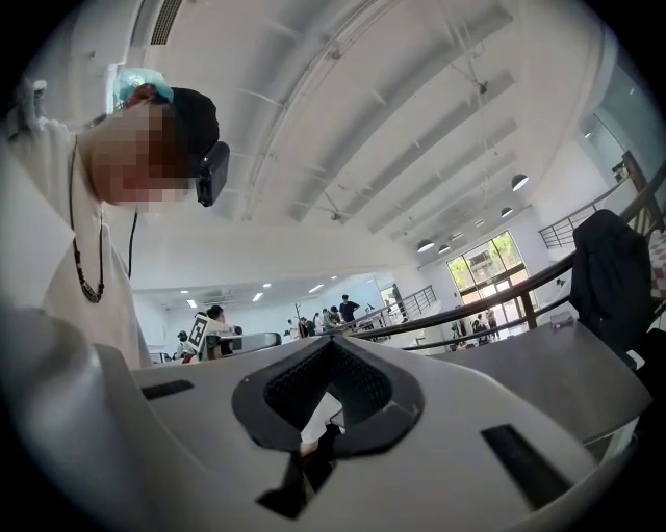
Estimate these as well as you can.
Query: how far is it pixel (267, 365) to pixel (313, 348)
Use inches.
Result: About 1.2 in apart.
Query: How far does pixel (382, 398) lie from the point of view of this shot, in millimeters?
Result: About 62 mm.
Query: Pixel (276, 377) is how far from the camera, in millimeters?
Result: I'd estimate 65 mm.
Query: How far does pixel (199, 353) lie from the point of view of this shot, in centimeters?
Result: Somewhere near 19.5 cm.
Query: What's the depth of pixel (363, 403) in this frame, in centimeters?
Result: About 7.3 cm from the camera.
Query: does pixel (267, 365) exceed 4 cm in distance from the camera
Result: Yes.
